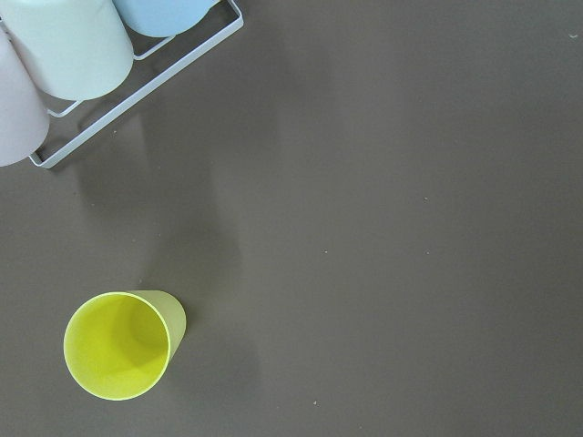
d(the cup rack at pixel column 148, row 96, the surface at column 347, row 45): 186 mm.
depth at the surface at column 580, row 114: 377 mm.
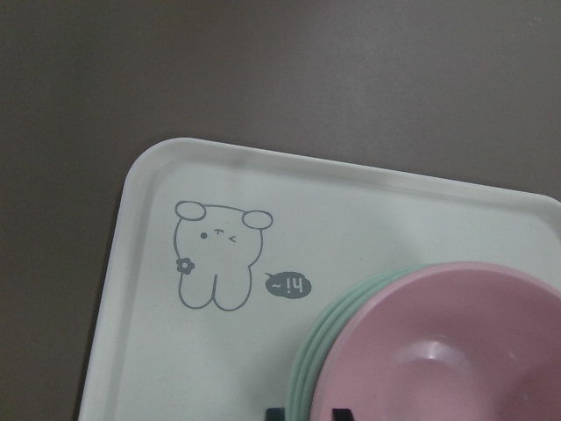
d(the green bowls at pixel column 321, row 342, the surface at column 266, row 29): 208 mm.
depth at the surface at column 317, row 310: 243 mm.
